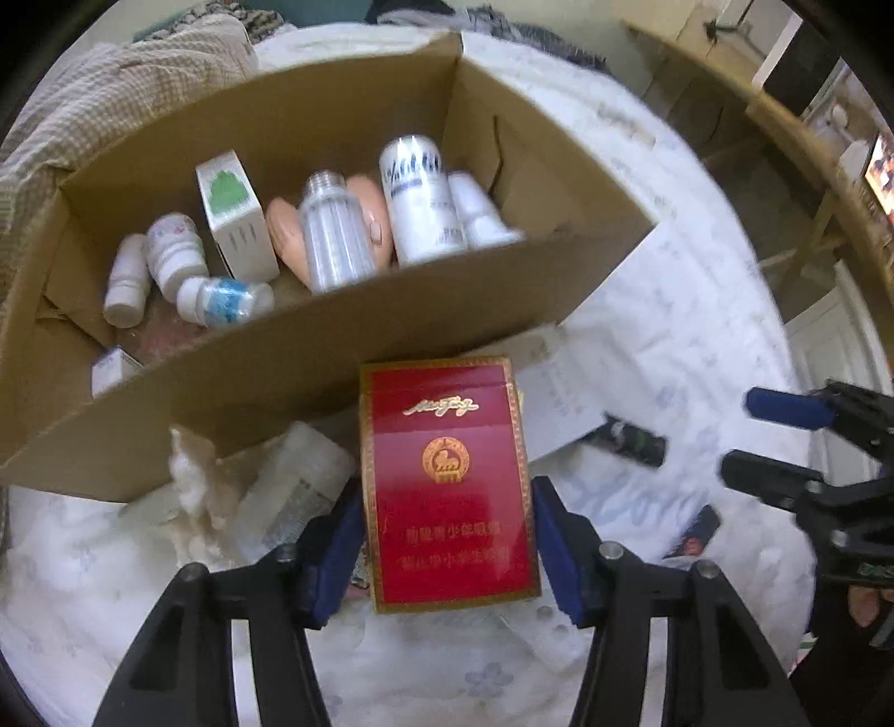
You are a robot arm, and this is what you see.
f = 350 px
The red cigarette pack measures 54 mm across.
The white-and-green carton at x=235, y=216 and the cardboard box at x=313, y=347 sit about 99 mm from each other.
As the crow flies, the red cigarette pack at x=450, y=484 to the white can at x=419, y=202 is 135 mm.
